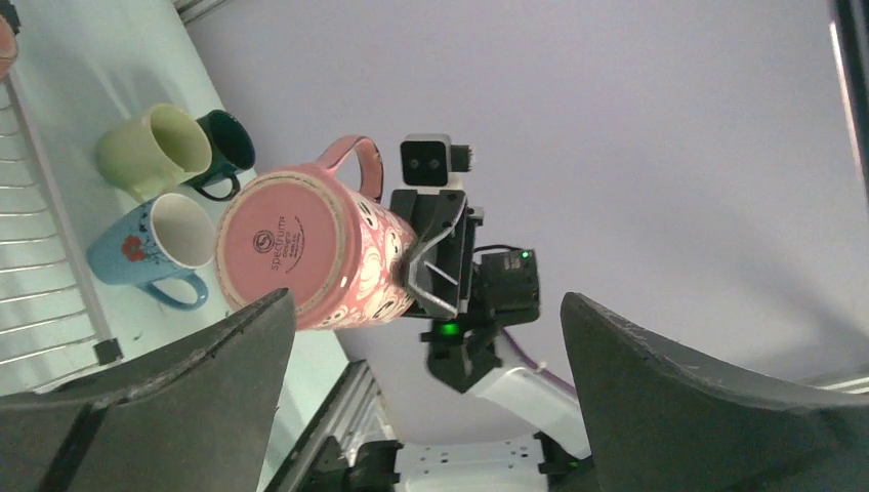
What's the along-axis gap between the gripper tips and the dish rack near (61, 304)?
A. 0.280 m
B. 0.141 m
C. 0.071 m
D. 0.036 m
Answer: B
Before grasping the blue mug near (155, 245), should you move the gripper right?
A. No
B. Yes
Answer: A
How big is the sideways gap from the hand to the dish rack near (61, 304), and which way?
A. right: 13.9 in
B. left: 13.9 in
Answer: B
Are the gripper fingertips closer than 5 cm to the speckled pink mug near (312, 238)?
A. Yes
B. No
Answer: B
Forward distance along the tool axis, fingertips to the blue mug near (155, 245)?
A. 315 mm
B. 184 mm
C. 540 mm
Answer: B
